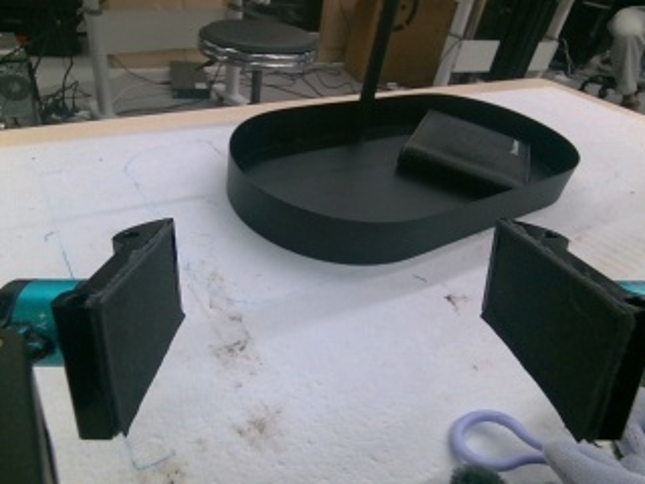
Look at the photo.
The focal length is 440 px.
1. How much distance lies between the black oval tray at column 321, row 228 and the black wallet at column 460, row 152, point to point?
The black wallet at column 460, row 152 lies at a distance from the black oval tray at column 321, row 228 of about 17.9 cm.
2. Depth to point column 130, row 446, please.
From the viewpoint of this photo, point column 130, row 446 is 14.9 cm away.
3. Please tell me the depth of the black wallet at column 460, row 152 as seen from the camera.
From the look of it, the black wallet at column 460, row 152 is 35.9 cm from the camera.
